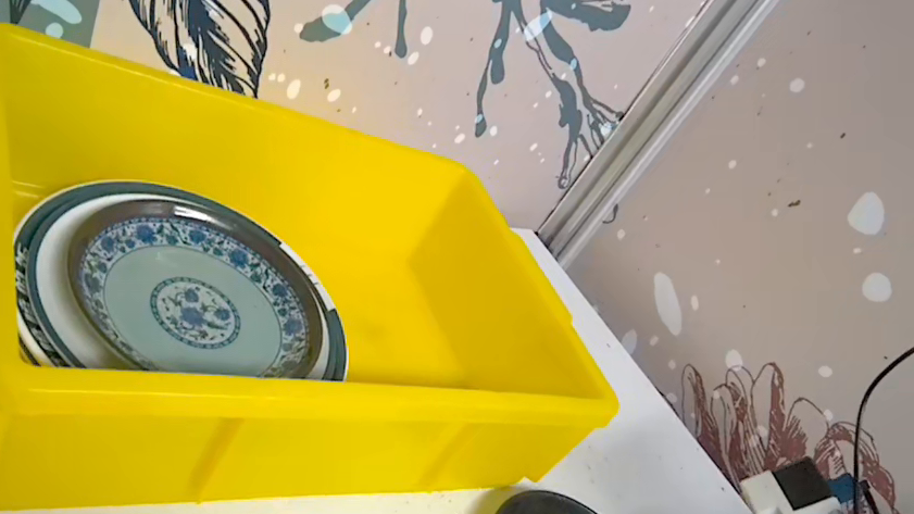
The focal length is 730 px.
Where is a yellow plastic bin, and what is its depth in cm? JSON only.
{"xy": [455, 355], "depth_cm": 58.1}
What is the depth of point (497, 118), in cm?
71.3
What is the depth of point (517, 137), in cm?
75.1
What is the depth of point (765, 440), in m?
0.72
